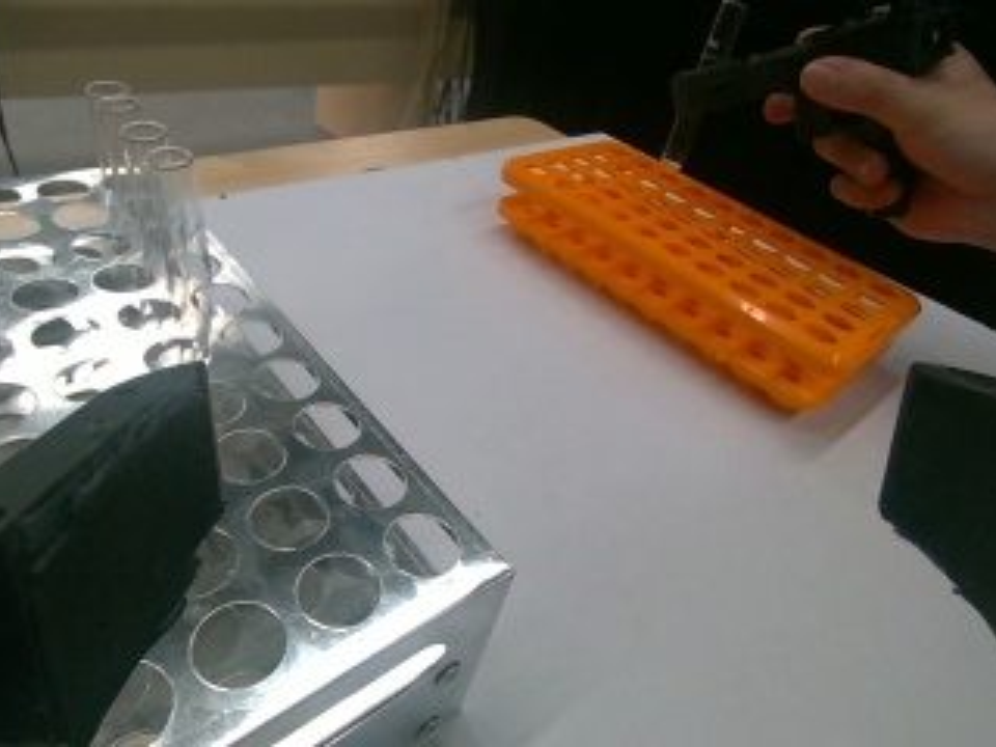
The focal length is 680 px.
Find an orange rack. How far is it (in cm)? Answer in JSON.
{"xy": [782, 312], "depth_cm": 35.6}
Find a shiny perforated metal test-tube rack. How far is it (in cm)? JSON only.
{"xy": [322, 648], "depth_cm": 14.1}
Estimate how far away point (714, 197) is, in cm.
45.7
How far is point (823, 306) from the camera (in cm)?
36.3
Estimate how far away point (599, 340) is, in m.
0.385
